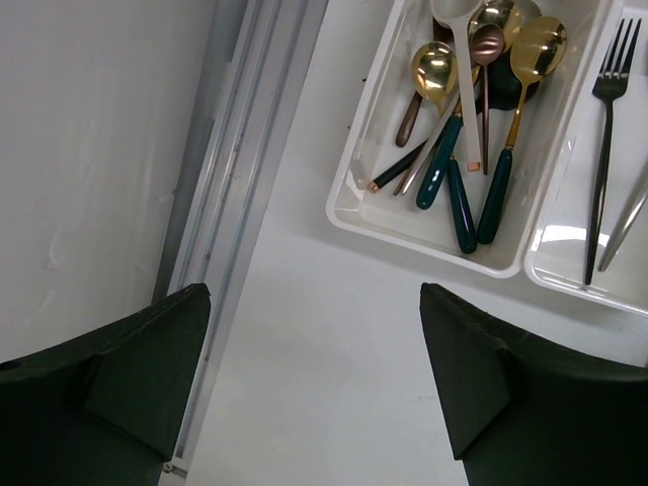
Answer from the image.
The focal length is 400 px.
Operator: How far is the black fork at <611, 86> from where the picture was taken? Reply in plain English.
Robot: From the viewpoint of this photo, the black fork at <611, 86> is 12.9in away.
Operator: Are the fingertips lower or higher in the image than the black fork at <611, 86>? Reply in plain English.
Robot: The fingertips are lower in the image.
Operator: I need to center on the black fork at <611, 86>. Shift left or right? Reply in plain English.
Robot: To line up with the black fork at <611, 86>, the gripper must shift right.
